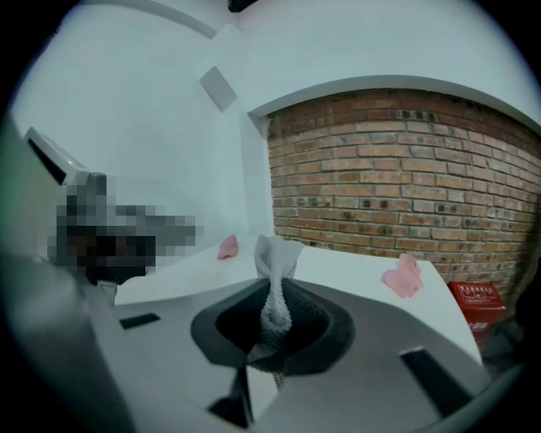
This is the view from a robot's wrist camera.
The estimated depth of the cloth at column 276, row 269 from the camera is 10 cm.
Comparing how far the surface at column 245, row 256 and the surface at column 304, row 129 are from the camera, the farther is the surface at column 304, row 129.
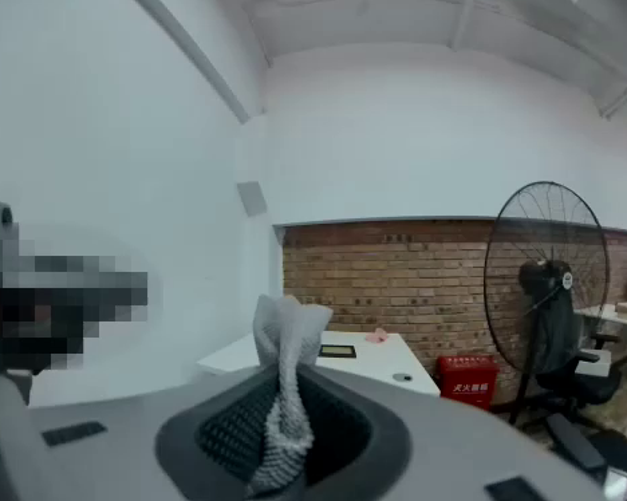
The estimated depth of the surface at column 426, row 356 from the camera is 116 cm.
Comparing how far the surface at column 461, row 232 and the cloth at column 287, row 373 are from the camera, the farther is the surface at column 461, row 232.
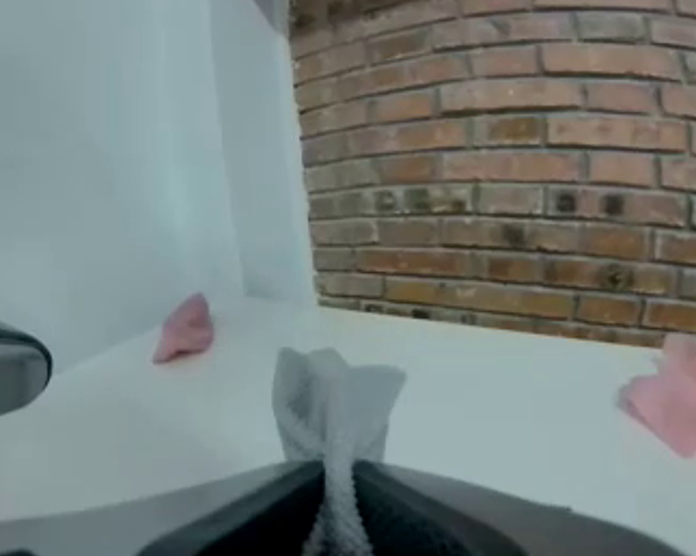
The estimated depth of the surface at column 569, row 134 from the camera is 44 cm.
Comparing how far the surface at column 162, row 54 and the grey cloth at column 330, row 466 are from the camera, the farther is the surface at column 162, row 54.
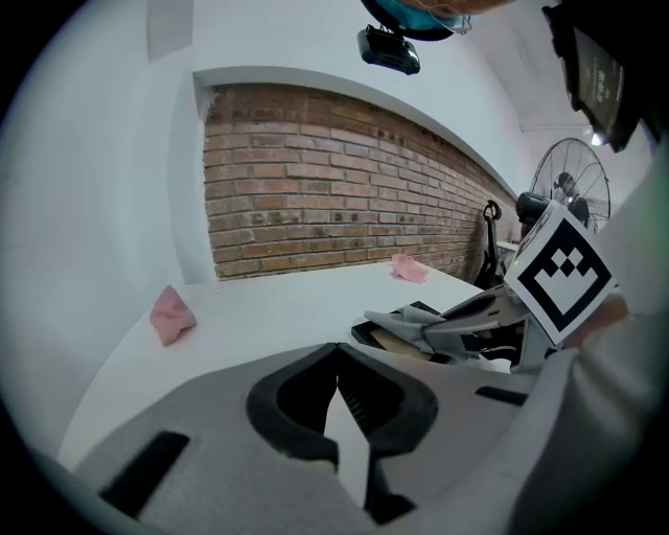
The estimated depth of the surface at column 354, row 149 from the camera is 58 cm.
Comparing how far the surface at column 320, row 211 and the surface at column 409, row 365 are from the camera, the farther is the surface at column 320, row 211.
